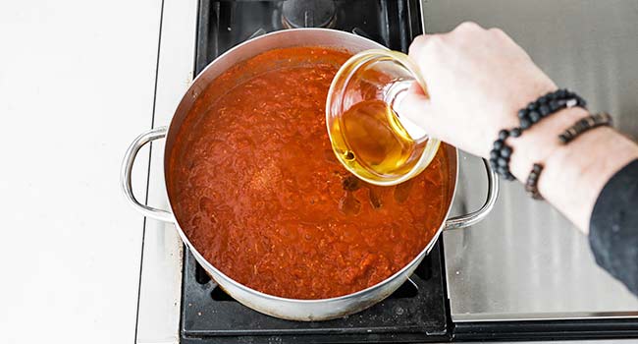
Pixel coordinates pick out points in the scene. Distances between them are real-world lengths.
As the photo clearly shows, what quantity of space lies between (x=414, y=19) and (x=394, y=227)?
0.38 m

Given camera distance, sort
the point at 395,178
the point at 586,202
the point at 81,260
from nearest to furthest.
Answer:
the point at 586,202 < the point at 395,178 < the point at 81,260

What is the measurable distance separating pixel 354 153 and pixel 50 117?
53cm

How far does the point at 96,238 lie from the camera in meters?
1.05

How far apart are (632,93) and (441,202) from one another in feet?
1.28

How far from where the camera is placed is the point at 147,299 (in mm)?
1001

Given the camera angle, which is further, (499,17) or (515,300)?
(499,17)

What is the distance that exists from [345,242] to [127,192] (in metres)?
0.30

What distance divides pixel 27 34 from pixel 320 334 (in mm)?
716

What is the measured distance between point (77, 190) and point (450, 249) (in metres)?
0.58

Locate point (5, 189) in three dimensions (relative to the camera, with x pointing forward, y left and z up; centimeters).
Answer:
(107, 49, -3)

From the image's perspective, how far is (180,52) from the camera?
3.79 ft

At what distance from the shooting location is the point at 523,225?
1.04 metres

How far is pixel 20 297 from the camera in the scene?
101cm

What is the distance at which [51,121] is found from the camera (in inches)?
43.9

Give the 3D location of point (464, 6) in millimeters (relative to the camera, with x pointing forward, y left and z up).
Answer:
(1188, -252, 286)

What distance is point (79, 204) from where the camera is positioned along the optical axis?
1066mm

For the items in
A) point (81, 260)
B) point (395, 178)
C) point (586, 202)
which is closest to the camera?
point (586, 202)

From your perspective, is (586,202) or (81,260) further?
(81,260)

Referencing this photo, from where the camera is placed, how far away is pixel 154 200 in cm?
105

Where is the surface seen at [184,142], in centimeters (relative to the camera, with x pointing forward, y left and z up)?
(104, 20, 5)

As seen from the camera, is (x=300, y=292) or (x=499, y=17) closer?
(x=300, y=292)

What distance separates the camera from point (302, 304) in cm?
83
